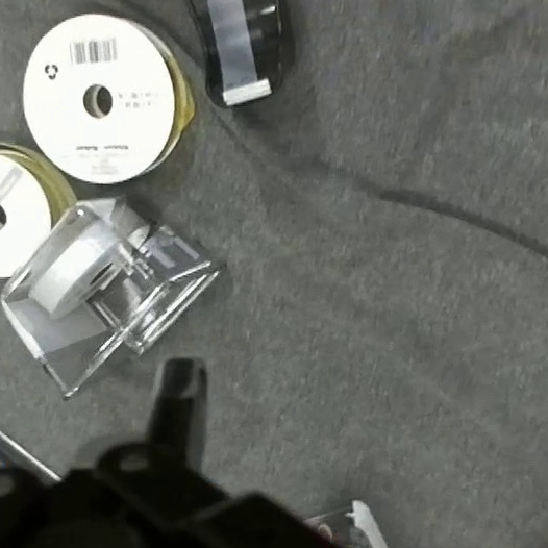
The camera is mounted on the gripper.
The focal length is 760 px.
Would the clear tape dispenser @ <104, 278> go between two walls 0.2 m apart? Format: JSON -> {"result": true}
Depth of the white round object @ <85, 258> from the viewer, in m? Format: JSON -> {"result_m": 0.438}
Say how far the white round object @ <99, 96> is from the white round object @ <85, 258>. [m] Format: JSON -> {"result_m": 0.119}
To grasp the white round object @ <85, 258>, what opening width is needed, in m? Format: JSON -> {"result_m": 0.039}
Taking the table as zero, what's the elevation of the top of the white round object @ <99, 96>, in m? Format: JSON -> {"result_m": 0.021}
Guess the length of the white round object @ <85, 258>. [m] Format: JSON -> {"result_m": 0.061}
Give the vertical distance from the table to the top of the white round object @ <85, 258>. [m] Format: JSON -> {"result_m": 0.084}
